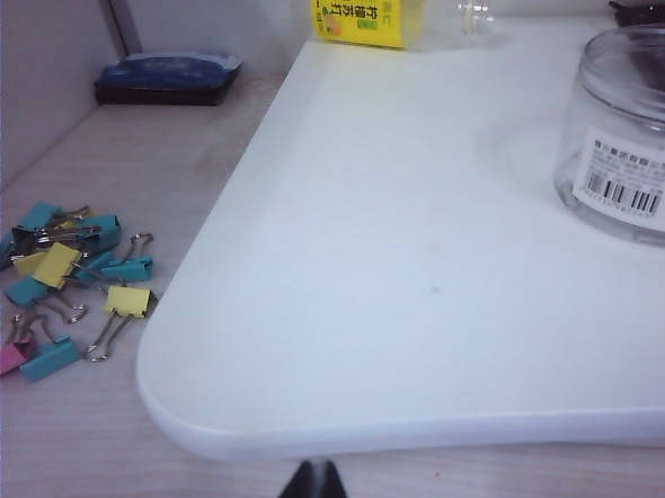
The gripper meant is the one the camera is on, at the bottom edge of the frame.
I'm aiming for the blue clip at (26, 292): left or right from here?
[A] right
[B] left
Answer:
[B] left
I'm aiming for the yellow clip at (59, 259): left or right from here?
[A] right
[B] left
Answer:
[B] left
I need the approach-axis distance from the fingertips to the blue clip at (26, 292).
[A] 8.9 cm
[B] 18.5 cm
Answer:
[B] 18.5 cm
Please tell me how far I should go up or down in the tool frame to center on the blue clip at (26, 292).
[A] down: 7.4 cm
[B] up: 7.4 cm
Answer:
[A] down: 7.4 cm
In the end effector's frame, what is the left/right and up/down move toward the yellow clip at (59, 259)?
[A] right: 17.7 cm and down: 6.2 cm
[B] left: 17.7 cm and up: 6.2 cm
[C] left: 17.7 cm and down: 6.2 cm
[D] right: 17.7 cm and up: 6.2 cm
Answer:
[C] left: 17.7 cm and down: 6.2 cm
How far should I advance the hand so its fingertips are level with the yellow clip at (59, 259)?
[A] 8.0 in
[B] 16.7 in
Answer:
[A] 8.0 in
